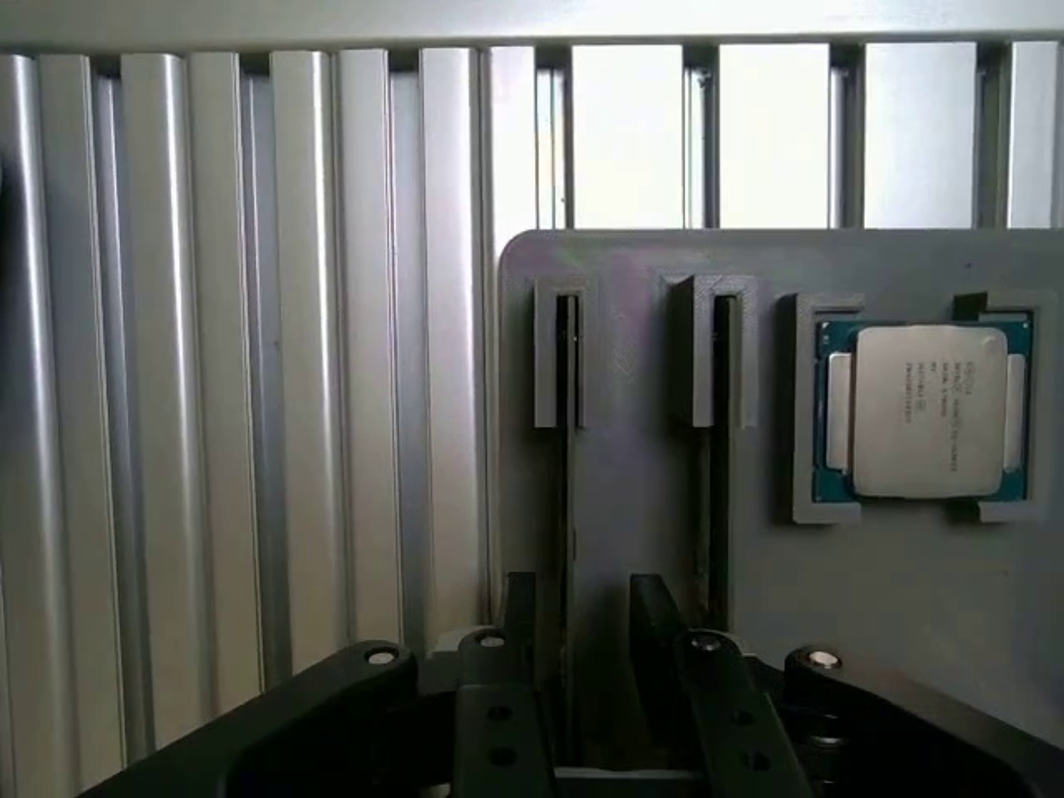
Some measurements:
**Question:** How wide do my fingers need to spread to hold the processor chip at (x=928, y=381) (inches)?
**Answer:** 1.5

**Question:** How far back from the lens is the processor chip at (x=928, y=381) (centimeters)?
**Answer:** 16.0

